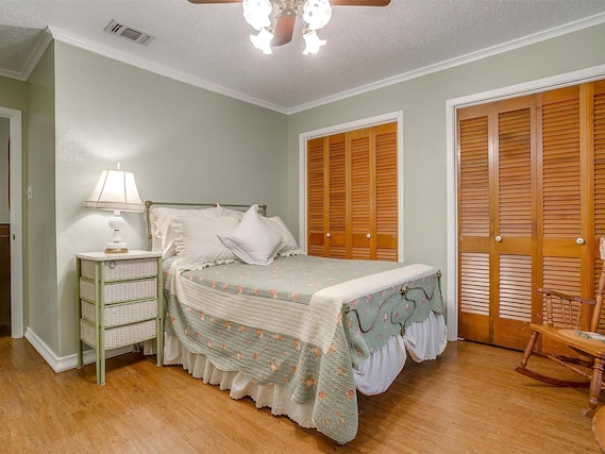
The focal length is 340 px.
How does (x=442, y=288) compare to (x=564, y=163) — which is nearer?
(x=564, y=163)

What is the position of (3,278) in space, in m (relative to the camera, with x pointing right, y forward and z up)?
(-2.85, 3.36, -0.49)

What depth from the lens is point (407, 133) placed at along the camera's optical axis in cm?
318

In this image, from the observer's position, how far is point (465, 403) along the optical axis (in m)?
1.91

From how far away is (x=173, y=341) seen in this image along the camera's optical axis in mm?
2554

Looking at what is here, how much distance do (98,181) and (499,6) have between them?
308cm

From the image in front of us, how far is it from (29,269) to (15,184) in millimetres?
778

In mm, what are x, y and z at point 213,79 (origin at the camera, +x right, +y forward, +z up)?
(-859, 3310, 1428)

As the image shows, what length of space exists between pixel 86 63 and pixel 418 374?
10.9 feet

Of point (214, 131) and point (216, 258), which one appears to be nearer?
point (216, 258)

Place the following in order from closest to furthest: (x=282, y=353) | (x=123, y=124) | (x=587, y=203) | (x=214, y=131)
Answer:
1. (x=282, y=353)
2. (x=587, y=203)
3. (x=123, y=124)
4. (x=214, y=131)

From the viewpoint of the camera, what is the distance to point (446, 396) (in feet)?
6.57

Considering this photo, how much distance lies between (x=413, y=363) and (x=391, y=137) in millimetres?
2087

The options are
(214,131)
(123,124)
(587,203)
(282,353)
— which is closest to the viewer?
(282,353)

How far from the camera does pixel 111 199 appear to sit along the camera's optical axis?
2443mm

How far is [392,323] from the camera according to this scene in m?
1.93

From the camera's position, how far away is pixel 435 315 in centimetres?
251

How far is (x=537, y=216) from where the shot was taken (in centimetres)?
256

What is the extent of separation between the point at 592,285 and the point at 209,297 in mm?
2650

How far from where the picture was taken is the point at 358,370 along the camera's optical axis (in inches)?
63.4

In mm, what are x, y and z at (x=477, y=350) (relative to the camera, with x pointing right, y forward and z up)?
(1433, 2710, -1007)

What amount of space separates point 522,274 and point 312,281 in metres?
1.81

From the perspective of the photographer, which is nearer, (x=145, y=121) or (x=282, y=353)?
(x=282, y=353)
